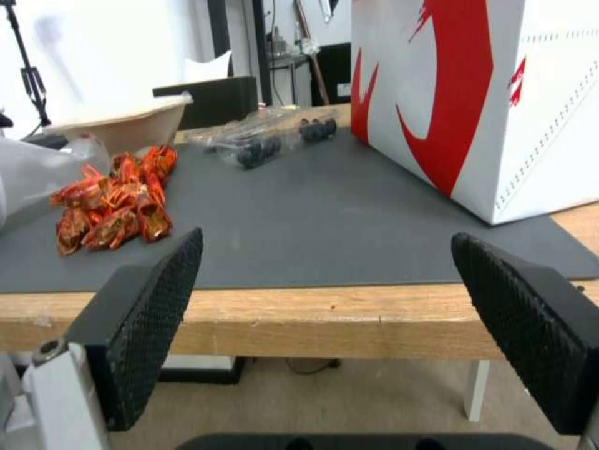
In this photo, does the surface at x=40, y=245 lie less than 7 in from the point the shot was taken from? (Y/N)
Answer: N
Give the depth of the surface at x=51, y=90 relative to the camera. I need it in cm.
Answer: 88 cm
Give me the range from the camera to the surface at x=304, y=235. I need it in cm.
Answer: 25 cm
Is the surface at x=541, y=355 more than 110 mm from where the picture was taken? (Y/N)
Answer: N
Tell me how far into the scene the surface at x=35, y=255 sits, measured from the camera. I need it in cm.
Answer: 28 cm
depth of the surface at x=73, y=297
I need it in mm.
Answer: 221 mm
